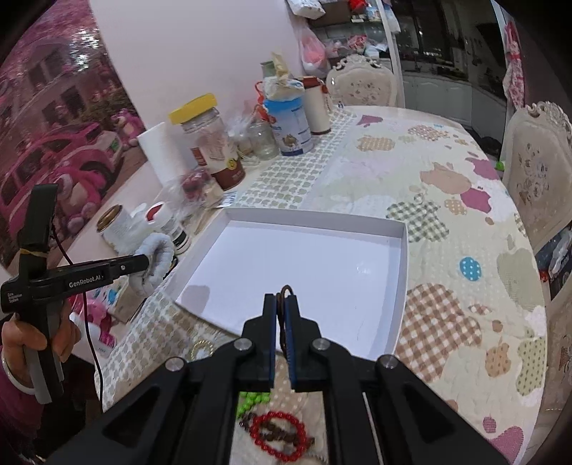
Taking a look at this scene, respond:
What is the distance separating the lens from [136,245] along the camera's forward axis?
1.323ft

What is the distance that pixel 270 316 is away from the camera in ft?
0.322

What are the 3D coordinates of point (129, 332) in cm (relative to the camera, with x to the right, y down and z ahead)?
(-27.9, 16.7, 32.4)

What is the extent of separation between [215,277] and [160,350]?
15.7cm

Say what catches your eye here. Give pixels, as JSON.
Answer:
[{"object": "gold ring-shaped hoop", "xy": [203, 346]}, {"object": "red bead bracelet", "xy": [277, 436]}]

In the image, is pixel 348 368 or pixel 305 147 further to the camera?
pixel 305 147

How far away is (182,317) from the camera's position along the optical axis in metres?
0.317

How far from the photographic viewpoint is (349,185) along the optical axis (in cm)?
41.3

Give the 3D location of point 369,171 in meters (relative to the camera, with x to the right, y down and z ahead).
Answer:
(0.203, -0.160, 0.428)

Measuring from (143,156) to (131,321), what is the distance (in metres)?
0.398

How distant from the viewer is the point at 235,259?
36.7 cm

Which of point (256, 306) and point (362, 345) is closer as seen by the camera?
point (362, 345)

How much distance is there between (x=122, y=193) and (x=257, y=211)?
35.1 centimetres

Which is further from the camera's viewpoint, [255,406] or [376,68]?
[376,68]

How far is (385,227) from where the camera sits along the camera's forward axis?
0.294 metres

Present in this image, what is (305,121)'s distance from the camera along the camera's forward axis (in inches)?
20.50

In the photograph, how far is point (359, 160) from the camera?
1.537ft

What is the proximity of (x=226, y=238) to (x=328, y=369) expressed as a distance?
36.6 centimetres
